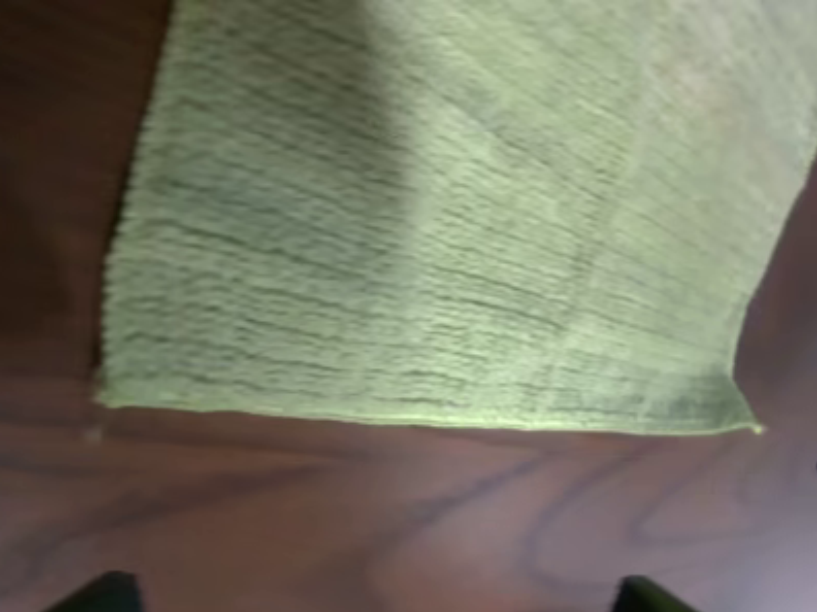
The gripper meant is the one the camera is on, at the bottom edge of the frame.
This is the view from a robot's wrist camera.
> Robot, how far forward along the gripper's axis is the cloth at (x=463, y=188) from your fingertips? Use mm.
114 mm or so.
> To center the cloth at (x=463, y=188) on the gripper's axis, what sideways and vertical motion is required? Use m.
Go 0.026 m right and 0.037 m up.
